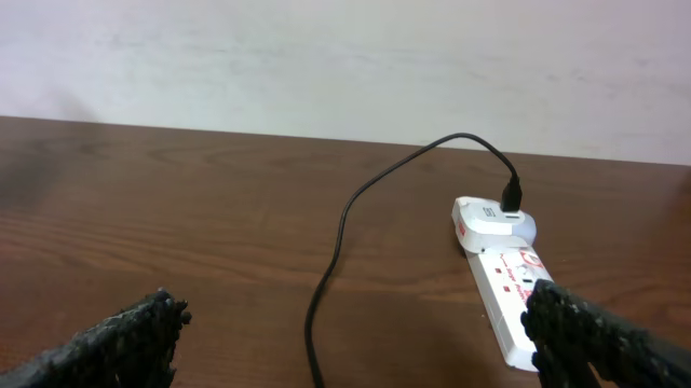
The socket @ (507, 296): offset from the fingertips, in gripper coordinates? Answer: 13.5 cm to the right, 12.5 cm down, 15.3 cm forward
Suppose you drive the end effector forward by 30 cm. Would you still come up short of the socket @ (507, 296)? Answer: No
